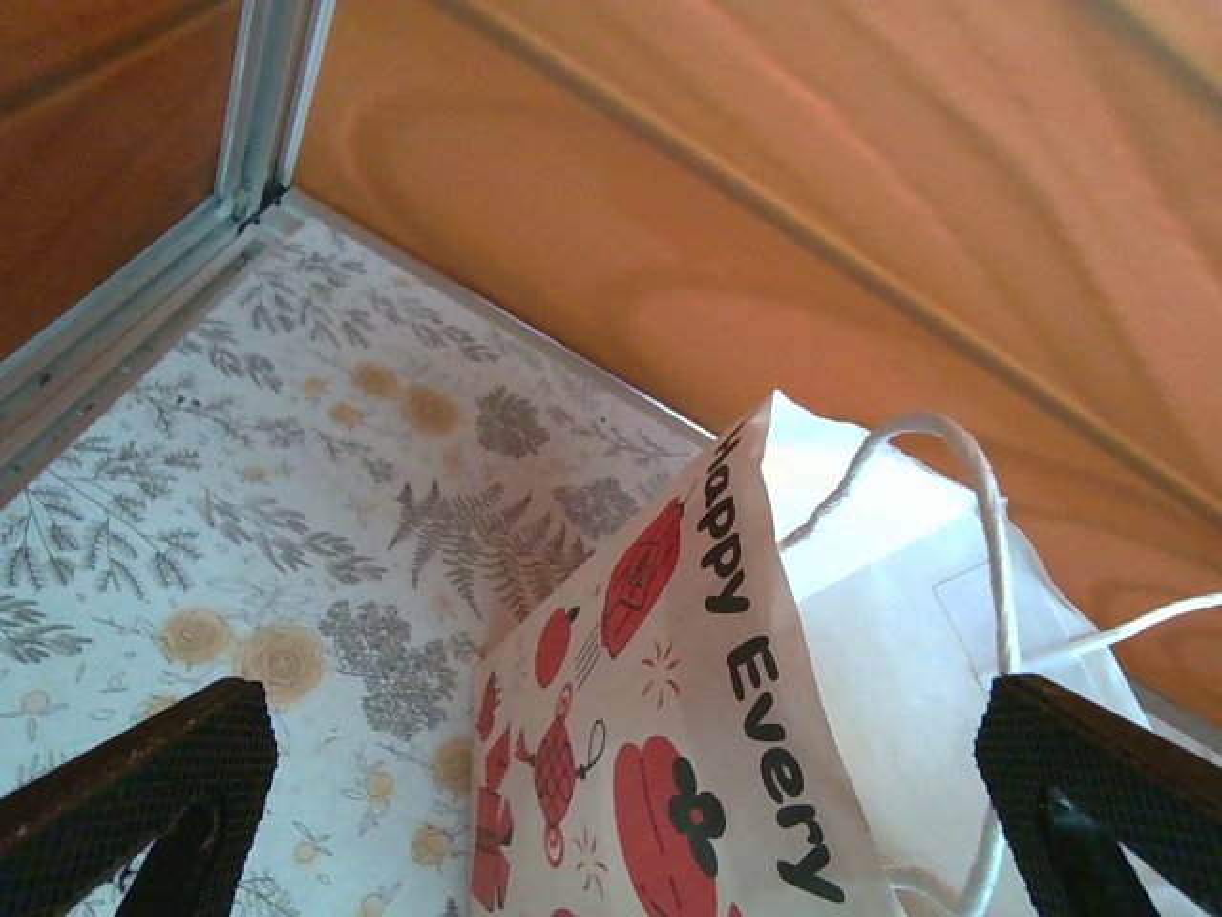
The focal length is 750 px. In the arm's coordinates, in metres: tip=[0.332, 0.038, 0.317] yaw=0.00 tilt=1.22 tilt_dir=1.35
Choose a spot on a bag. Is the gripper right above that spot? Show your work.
Bag: at (707, 744)
Going straight down, the gripper lands: below the image
Error right in the image ≈ 0.076 m
Error up in the image ≈ 0.035 m
Image right, in the arm's axes = (cos(yaw), sin(yaw)) = (cos(0.00), sin(0.00)) = (1.000, 0.000)
Image up, in the arm's axes = (-sin(yaw), cos(yaw)) = (0.000, 1.000)
Move = error right × image right + error up × image up = 0.076 × (1.000, 0.000) + 0.035 × (0.000, 1.000) = (0.076, 0.035) m
New position = tip + move = (0.332, 0.038) + (0.076, 0.035) = (0.408, 0.073) m
Length of the move = √(0.076² + 0.035²) = 0.084 m
Lined up (within 0.02 m)? 0.084 ≥ 0.02, so no
